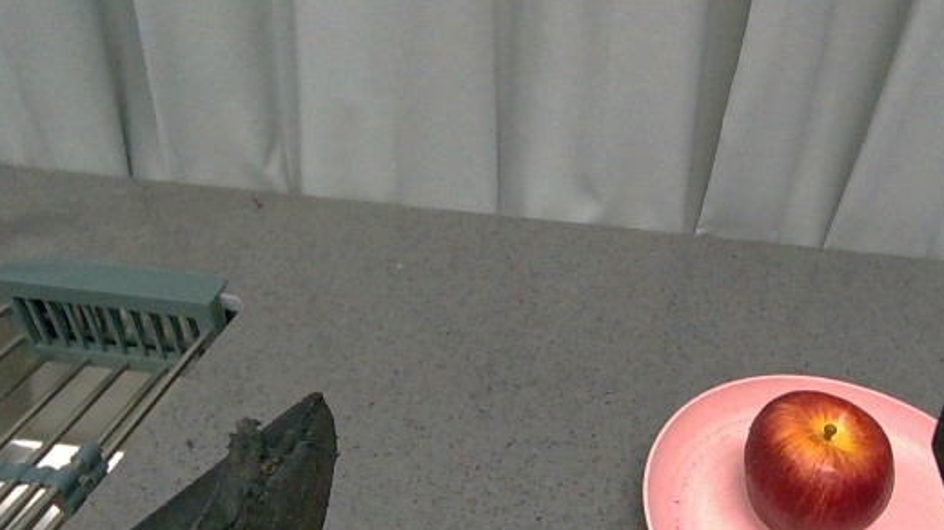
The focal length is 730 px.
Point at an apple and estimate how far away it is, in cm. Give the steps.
Position in the image: (819, 456)
Edge pixels: (762, 520), (868, 413)
Size in pixels = sqrt((868 - 762)**2 + (520 - 413)**2) = 151 px
Physical size ~ 8.3 cm
Distance from the camera = focal length * physical size / size in pixels = 730 * 8.3 / 151 = 40.1 cm
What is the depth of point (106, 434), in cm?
53.9
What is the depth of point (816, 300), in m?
0.638
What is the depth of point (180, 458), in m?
0.458
